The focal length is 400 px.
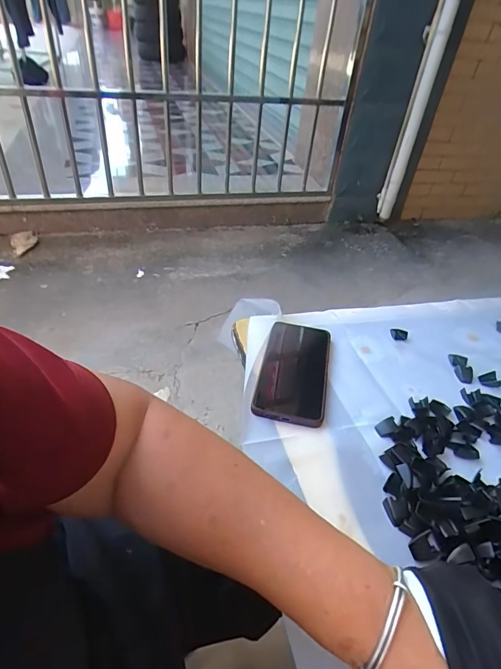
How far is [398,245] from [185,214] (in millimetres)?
948

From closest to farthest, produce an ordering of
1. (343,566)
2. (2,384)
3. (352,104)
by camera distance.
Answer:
(2,384), (343,566), (352,104)

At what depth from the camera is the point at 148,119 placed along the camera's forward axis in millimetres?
2236

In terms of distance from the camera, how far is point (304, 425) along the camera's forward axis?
1.385 feet

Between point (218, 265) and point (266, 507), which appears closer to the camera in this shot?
point (266, 507)

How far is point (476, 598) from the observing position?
234mm

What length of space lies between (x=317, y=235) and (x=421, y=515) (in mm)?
1596

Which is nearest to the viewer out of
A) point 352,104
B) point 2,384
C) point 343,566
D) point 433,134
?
point 2,384

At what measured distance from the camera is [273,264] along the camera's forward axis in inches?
62.57

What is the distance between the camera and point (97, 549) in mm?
351

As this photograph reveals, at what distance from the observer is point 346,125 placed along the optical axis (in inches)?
64.45

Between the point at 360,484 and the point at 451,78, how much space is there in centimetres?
176.0

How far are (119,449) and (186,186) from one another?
167.2cm

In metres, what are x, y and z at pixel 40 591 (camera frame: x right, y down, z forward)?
(-0.098, 0.119, 0.187)

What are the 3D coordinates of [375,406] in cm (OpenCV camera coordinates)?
(13.9, 8.0, 44.7)

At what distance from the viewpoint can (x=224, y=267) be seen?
155.7 cm

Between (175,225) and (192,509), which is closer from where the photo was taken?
(192,509)

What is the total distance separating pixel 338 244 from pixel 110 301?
38.79 inches

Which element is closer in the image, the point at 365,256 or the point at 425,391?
the point at 425,391

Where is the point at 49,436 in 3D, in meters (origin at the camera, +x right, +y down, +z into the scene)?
(-0.111, 0.056, 0.222)

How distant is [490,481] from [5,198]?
1656 mm

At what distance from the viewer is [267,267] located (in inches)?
62.16

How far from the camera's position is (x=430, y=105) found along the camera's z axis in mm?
1586
